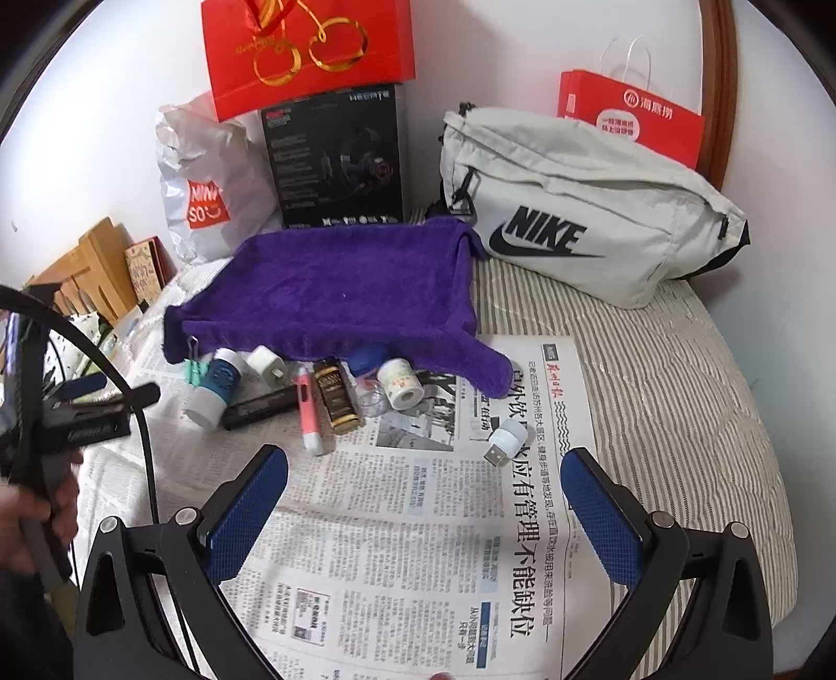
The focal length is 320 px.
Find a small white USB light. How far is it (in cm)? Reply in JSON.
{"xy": [507, 439], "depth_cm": 21.7}
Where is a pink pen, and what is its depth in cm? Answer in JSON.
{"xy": [309, 412], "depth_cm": 24.6}
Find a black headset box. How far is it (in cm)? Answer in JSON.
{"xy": [340, 156], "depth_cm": 39.5}
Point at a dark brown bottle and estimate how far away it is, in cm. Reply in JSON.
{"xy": [337, 397], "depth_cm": 26.1}
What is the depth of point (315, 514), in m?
0.198
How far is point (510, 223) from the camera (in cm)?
34.6
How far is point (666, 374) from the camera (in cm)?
26.9
